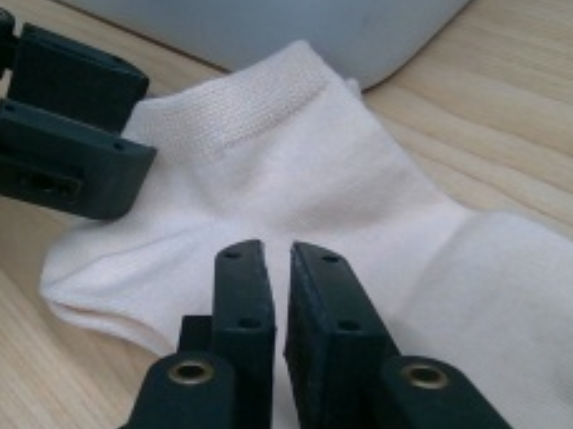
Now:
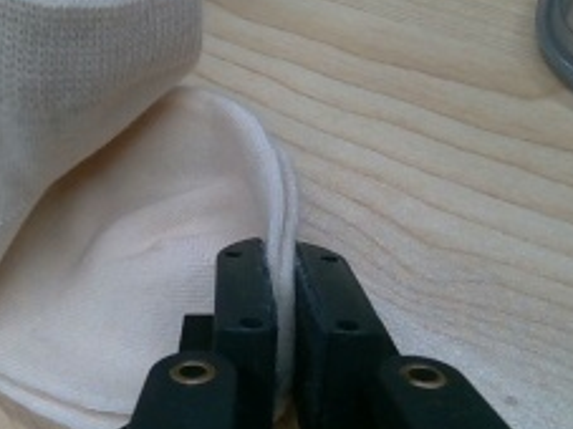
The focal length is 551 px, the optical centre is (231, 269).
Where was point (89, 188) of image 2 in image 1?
hidden
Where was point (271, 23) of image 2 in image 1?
[486, 122]
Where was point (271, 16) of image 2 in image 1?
[485, 113]
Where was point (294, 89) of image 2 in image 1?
[522, 202]
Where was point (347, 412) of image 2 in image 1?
on the gripper
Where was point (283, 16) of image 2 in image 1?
[499, 114]
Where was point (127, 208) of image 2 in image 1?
hidden
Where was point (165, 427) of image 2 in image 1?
on the gripper
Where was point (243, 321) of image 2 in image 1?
on the gripper
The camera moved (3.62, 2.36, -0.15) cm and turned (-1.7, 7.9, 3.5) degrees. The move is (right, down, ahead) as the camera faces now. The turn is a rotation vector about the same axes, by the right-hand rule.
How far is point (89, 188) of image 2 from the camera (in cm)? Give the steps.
Match in image 1: hidden, so can't triangulate
Depth by eye ≈ 12.3 cm
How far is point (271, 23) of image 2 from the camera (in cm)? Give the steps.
Match in image 1: (486, 122)
Lens distortion: small
Corrected for the turn = (486, 122) rotated by (1.7, -7.9, -3.5) degrees = (391, 100)
Disparity in x = 391 - 271 = 120 px
Pixels from centre = 391 - 231 = 160 px
Depth = (focal length · move right - pixels from centre · move ahead) / disparity = (551 · 3.62 - 160 · (-0.15)) / 120 = (1994.62 - (-24)) / 120 = 2018.62 / 120 = 16.8 cm
